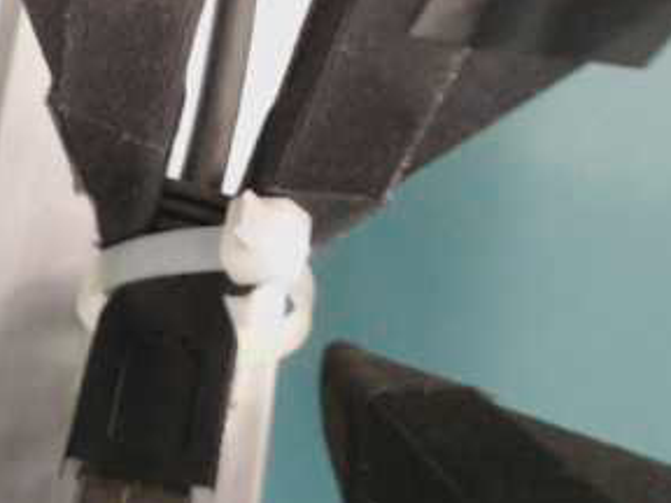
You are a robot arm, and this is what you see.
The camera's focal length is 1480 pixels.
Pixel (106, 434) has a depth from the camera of 15.0 centimeters.
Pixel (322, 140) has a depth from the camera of 13.9 centimeters.
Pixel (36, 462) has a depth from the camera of 18.5 centimeters.
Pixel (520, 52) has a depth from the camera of 12.6 centimeters.
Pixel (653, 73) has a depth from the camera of 24.9 centimeters.
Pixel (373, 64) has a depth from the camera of 12.9 centimeters.
